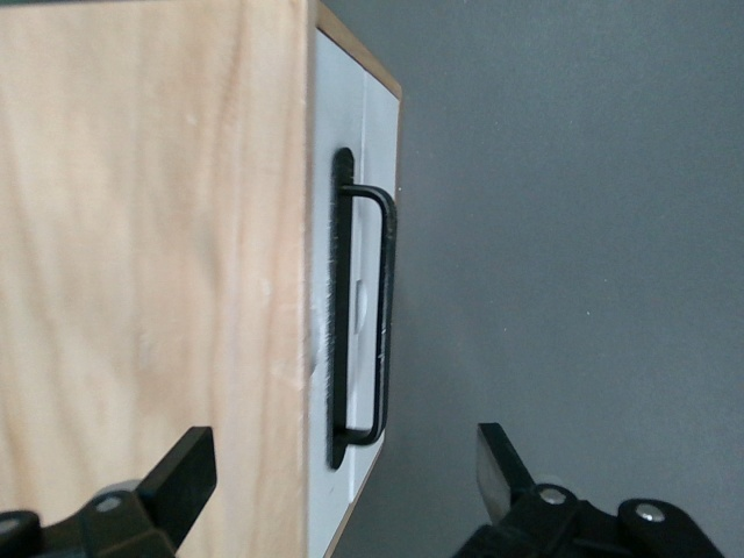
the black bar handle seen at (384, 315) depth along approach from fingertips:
11 centimetres
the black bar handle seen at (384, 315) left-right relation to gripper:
right
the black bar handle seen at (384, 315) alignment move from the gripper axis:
2 centimetres right, then 3 centimetres up
